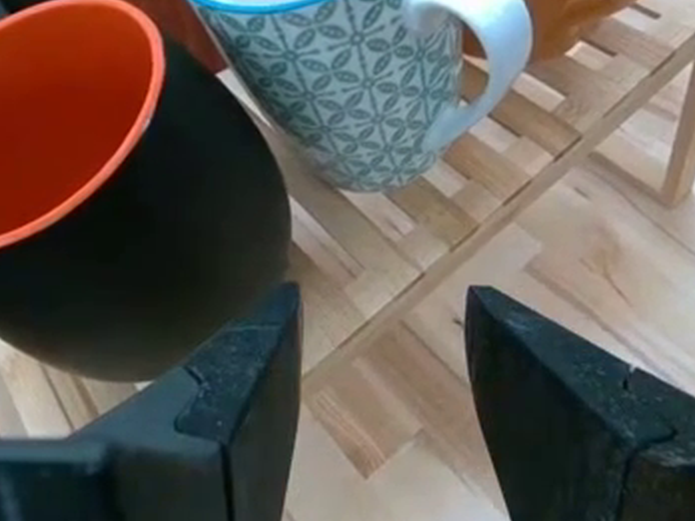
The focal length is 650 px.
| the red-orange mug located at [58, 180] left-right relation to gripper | left |
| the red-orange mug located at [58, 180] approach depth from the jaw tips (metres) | 0.120 |
